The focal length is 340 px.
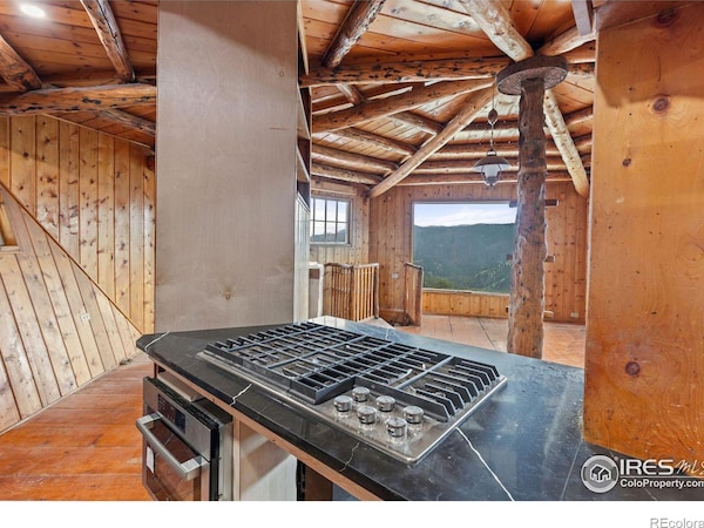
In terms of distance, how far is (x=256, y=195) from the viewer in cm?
167

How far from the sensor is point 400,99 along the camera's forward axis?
3.05m

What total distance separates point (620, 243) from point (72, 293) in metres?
3.82

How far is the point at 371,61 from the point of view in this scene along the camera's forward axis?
2452mm

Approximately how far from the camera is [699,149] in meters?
0.57

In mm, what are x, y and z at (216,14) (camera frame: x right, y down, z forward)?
(-651, -1197, 1636)

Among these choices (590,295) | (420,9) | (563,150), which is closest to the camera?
(590,295)

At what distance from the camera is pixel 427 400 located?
75cm

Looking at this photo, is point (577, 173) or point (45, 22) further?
point (577, 173)

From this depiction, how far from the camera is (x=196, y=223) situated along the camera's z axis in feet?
5.30

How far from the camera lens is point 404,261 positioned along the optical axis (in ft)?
22.5

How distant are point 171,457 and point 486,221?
281 inches

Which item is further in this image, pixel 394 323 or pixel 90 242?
pixel 394 323

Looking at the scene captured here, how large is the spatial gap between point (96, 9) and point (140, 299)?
3.23 metres

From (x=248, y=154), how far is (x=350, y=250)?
5074 millimetres

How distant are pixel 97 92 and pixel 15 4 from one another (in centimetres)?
67

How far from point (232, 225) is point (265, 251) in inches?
7.8

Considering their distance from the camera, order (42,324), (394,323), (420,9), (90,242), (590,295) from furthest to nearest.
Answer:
1. (394,323)
2. (90,242)
3. (42,324)
4. (420,9)
5. (590,295)

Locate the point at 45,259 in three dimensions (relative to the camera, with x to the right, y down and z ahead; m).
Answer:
(-2.62, -0.04, 2.90)

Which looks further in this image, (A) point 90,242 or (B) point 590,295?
(A) point 90,242

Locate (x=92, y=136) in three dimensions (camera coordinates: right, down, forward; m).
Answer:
(-2.73, -1.33, 3.56)

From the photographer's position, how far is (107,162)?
3.70 meters

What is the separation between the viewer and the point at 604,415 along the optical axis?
668 millimetres
